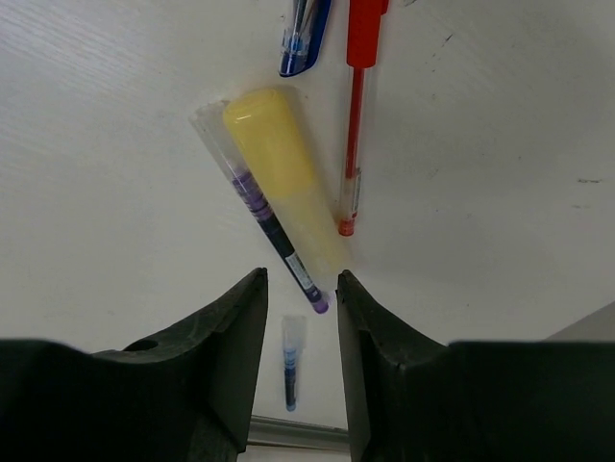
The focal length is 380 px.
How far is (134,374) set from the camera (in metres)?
0.045

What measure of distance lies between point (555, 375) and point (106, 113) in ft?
0.522

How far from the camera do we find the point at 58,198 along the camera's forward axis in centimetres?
16.8

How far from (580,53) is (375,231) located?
111mm

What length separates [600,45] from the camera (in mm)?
137

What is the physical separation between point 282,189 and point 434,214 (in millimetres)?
83

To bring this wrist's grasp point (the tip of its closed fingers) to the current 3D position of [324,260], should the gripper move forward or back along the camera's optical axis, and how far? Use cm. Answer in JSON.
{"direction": "forward", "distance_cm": 4.0}

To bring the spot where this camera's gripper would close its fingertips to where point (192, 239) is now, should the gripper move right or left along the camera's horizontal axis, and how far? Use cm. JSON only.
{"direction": "left", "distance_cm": 5.7}

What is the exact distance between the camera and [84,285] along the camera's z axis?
0.211 metres

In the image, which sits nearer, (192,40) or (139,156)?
(192,40)

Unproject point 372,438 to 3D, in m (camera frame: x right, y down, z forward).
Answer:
(0.010, 0.038, 0.068)

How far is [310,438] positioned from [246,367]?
0.358 m

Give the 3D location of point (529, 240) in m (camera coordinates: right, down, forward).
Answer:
(0.121, 0.007, 0.211)

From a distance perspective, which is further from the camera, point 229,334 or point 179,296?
point 179,296

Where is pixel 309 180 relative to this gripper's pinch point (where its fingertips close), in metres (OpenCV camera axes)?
(0.003, -0.038, 0.004)

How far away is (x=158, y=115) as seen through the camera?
0.473 feet

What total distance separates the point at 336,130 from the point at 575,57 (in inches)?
3.66

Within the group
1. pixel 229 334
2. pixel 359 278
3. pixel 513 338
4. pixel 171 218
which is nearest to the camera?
pixel 229 334

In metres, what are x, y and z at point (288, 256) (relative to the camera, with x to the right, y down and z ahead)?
(-0.014, 0.014, 0.195)

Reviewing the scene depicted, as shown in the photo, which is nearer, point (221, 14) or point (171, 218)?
point (221, 14)

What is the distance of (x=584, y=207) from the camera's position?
7.72 inches

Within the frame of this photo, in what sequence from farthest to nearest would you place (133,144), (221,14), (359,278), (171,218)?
(359,278) > (171,218) > (133,144) > (221,14)

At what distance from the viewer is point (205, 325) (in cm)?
8.8

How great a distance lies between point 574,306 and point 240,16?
281mm

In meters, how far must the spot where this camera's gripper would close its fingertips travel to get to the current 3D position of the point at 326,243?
0.035

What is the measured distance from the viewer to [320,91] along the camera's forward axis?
0.142 m

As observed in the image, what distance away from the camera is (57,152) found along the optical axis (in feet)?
0.498
